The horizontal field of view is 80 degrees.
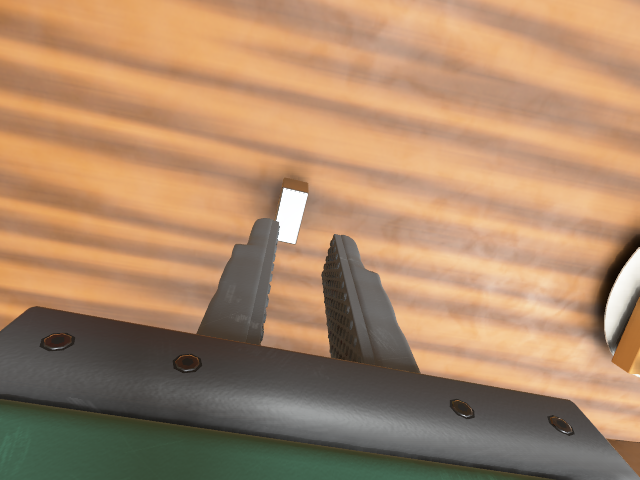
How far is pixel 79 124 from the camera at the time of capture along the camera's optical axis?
36.6cm

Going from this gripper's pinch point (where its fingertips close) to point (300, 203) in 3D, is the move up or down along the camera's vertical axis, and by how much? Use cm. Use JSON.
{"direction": "up", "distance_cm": 3.9}

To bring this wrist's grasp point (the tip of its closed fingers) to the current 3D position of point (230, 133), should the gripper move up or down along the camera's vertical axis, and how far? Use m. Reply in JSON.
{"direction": "up", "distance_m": 0.109}

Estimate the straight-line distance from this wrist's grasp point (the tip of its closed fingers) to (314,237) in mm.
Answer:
234

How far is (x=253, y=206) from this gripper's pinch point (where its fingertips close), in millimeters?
230

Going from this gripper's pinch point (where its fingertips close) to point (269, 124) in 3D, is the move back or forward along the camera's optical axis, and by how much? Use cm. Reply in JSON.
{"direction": "forward", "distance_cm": 18.9}

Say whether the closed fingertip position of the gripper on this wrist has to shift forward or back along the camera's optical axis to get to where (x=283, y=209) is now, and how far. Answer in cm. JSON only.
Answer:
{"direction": "forward", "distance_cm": 17.9}

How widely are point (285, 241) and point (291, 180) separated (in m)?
0.06

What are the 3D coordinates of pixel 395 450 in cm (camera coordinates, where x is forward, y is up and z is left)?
(6.0, -3.3, -1.2)

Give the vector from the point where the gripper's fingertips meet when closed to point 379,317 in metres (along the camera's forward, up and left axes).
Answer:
(-0.068, -0.019, -0.027)

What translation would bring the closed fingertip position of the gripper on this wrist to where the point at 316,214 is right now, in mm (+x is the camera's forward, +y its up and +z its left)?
(225, 32, -5)

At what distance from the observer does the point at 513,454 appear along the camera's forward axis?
0.06 metres

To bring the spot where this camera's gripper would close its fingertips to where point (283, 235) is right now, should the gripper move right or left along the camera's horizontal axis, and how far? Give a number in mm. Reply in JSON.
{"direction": "left", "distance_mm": 27}

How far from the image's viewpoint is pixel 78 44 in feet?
1.12

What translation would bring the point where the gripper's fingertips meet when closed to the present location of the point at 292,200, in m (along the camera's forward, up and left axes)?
(0.176, 0.042, 0.017)

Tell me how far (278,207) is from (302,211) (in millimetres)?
23

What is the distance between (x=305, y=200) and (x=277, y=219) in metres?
0.03

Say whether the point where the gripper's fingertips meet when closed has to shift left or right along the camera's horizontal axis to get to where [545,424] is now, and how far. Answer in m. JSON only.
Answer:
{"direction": "right", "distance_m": 0.052}

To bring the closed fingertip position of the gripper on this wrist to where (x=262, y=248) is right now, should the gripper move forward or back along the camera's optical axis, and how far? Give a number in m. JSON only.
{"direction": "back", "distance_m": 0.043}

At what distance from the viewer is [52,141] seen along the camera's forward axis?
1.215ft
